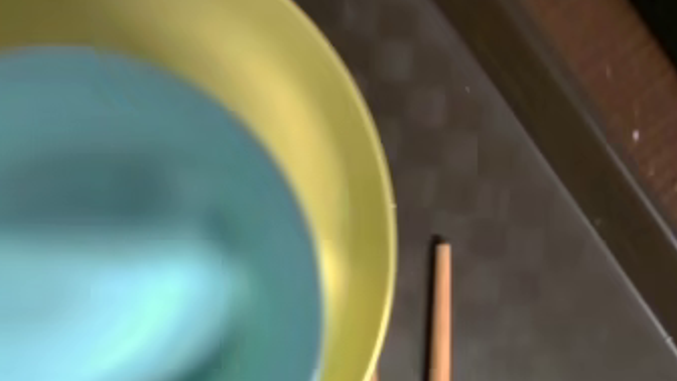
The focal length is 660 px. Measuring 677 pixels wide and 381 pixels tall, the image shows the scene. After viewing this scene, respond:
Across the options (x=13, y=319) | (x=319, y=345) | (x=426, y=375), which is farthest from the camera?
(x=426, y=375)

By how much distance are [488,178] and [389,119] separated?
0.036m

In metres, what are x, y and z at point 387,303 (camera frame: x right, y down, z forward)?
(0.013, 0.031, 0.182)

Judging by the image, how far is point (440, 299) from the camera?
205 mm

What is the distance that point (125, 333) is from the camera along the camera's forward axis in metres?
0.183

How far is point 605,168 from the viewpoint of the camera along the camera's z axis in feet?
0.735

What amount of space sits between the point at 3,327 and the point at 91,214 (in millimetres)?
42

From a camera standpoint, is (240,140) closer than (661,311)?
Yes

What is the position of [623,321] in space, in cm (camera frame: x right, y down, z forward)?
(8.7, 4.1, 22.1)

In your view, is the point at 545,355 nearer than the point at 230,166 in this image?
No

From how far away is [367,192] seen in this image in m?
0.188

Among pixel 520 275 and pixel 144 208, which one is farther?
pixel 520 275

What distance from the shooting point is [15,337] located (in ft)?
0.573

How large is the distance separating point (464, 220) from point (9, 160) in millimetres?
137

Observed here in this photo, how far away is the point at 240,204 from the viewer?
0.169 metres

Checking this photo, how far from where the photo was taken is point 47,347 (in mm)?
177

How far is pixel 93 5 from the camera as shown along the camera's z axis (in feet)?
0.597

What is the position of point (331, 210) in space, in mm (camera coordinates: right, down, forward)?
(-3, 6, 194)

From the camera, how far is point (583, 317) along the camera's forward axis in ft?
0.713

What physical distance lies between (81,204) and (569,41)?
161 mm

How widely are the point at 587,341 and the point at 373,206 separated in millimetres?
85

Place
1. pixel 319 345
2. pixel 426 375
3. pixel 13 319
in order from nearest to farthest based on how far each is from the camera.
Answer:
pixel 319 345, pixel 13 319, pixel 426 375
